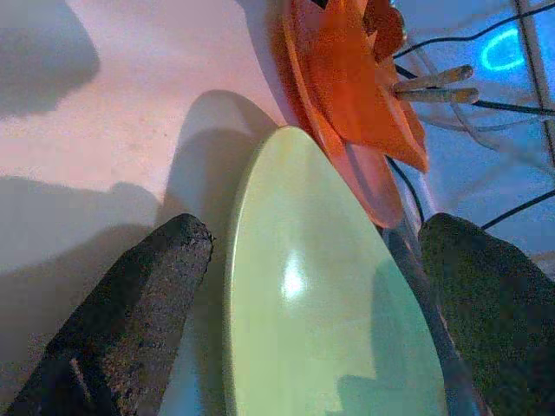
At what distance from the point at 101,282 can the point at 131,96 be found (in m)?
0.068

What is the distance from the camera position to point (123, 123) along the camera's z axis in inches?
4.18

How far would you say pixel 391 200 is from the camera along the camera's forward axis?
354 millimetres

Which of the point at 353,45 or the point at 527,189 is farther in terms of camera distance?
the point at 527,189

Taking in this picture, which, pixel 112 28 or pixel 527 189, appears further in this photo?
pixel 527 189

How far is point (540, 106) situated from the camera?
43.8 cm

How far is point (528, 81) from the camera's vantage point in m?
0.427

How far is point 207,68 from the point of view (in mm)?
154

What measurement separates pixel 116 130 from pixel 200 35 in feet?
0.252

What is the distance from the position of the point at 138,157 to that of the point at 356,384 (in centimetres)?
15.5

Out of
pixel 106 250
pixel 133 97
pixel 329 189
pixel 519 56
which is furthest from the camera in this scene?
pixel 519 56

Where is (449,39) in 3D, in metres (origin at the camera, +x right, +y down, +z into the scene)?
(0.203, -0.209, 0.426)

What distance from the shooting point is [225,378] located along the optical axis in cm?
8.9

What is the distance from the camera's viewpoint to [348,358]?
0.186m

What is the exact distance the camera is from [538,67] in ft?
1.394

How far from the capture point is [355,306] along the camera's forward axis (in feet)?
0.697

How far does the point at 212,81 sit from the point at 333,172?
9.3cm

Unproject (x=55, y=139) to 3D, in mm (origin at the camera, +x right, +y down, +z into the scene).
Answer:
(-57, -18, 88)

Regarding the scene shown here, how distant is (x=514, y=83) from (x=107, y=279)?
20.17 inches

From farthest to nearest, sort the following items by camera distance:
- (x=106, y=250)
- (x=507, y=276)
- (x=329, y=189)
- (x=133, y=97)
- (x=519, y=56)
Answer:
(x=519, y=56), (x=329, y=189), (x=133, y=97), (x=106, y=250), (x=507, y=276)

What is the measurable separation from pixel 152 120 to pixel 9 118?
0.137 ft

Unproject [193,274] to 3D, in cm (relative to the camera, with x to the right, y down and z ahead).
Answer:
(-2.2, 1.6, 8.8)
